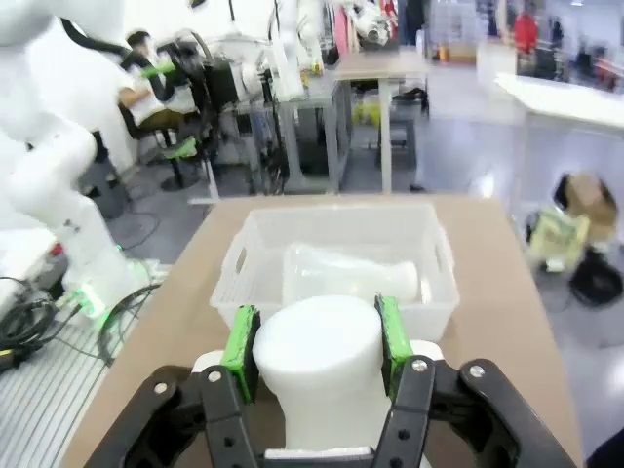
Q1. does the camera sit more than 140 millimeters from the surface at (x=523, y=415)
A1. No.

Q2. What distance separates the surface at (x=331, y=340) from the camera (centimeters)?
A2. 12.6 centimeters.

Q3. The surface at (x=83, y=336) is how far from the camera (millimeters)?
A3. 634 millimeters.

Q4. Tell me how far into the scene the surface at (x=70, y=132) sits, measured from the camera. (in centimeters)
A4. 54.5 centimeters.

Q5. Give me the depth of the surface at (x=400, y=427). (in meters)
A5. 0.078 meters.

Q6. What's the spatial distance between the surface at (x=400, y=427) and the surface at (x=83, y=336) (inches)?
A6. 30.6 inches.

